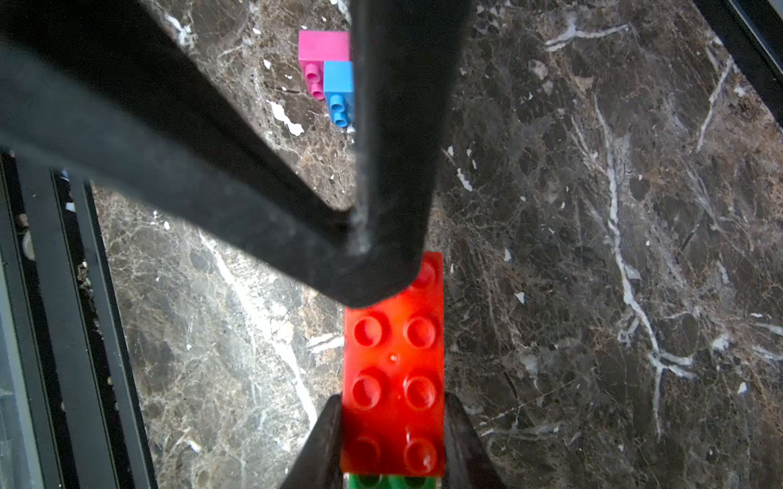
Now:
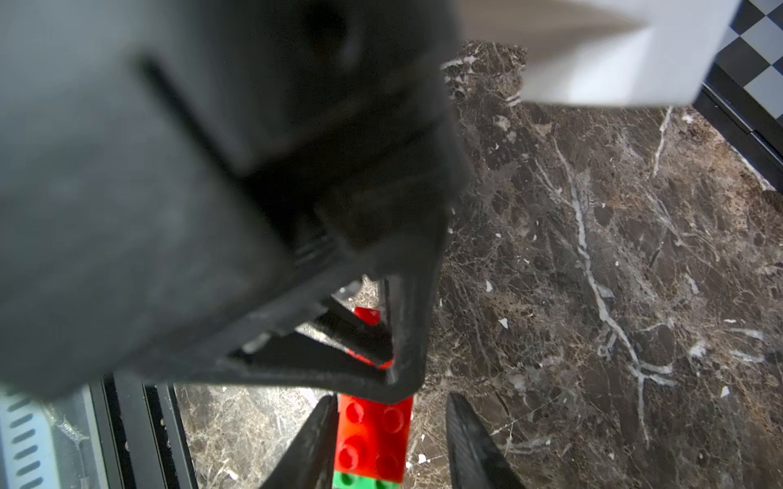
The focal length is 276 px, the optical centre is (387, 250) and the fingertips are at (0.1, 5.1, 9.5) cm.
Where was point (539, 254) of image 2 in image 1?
[566, 225]
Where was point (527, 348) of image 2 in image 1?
[543, 327]
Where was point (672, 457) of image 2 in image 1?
[682, 451]
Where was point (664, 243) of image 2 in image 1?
[699, 226]
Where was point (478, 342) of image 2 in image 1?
[490, 317]
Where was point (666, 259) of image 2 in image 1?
[700, 244]
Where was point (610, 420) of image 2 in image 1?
[623, 410]
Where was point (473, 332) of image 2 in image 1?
[485, 304]
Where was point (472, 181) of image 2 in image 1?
[499, 133]
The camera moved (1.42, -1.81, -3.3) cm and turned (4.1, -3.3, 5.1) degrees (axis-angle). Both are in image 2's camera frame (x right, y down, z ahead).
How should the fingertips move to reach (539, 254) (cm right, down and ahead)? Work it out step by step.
Same point in image 1: (566, 225)
Lens distortion: small
Without the rotation = (566, 225) rotated by (-4.1, 3.3, -5.1) degrees = (586, 227)
Parallax in x = 586 - 539 = 47 px
Pixels from centre = 586 - 387 = 199 px
Depth = (focal length * move right - pixels from centre * move ahead) / parallax = (276 * 1.42 - 199 * (-3.3)) / 47 = (391.92 - (-656.7)) / 47 = 1048.62 / 47 = 22.3 cm
Right of the camera = (x - centre x) * depth / focal length = (539 - 387) * 22.3 / 276 = 12.3 cm
Down from the camera = (y - centre y) * depth / focal length = (254 - 250) * 22.3 / 276 = 0.3 cm
From the fingertips = (right, down, depth) - fingertips = (12.3, 0.3, 22.3) - (0.1, 5.1, 9.5) = (12.2, -4.8, 12.8) cm
Would the fingertips close on that exact spot? no
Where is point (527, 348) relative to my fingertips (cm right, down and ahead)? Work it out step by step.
Same point in image 1: (543, 327)
Lens distortion: small
Without the rotation = (543, 327) rotated by (-4.1, 3.3, -5.1) degrees = (576, 336)
Parallax in x = 576 - 527 = 49 px
Pixels from centre = 576 - 387 = 189 px
Depth = (focal length * move right - pixels from centre * move ahead) / parallax = (276 * 1.42 - 189 * (-3.3)) / 49 = (391.92 - (-623.7)) / 49 = 1015.62 / 49 = 20.7 cm
Right of the camera ≈ 10.5 cm
Down from the camera ≈ 6.8 cm
From the fingertips = (right, down, depth) - fingertips = (10.5, 6.8, 20.7) - (0.1, 5.1, 9.5) = (10.4, 1.7, 11.2) cm
Would the fingertips close on that exact spot? no
